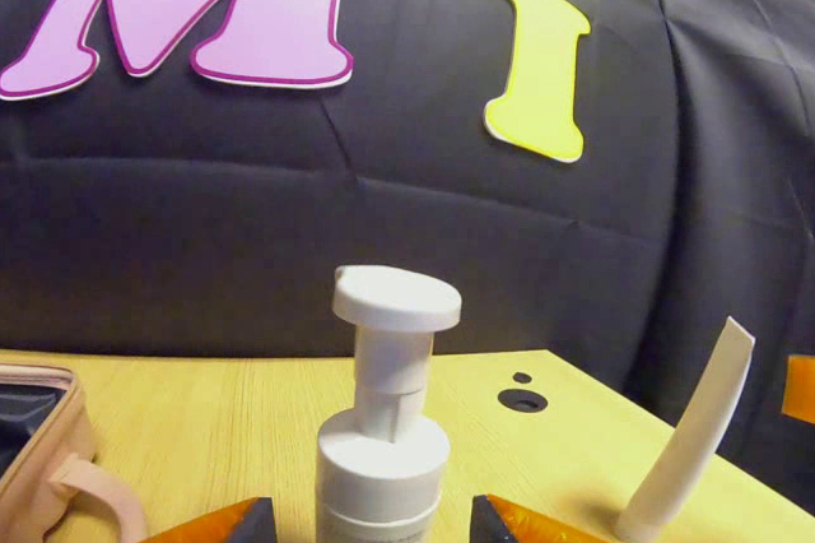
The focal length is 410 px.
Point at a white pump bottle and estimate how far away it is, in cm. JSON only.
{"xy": [383, 445], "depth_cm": 11.7}
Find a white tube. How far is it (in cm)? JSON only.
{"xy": [650, 511], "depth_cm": 20.2}
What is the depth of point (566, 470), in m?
0.30
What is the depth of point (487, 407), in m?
0.41
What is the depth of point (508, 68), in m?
0.37
